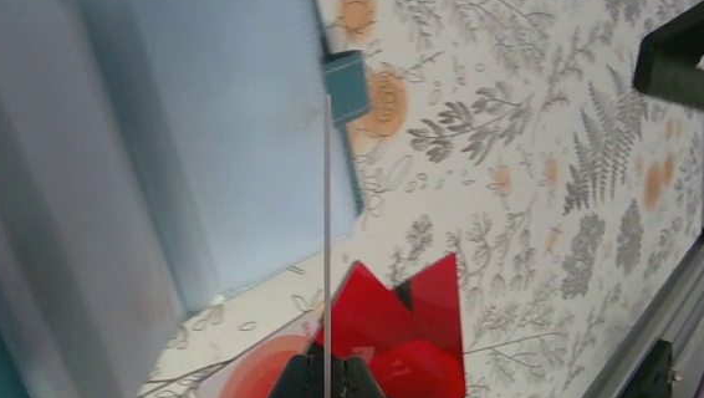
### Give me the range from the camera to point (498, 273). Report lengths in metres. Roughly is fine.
0.30 m

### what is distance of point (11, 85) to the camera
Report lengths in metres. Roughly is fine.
0.10 m

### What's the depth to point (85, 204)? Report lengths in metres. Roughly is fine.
0.12 m

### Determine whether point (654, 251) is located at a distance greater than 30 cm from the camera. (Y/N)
Y

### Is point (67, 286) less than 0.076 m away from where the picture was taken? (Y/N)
N

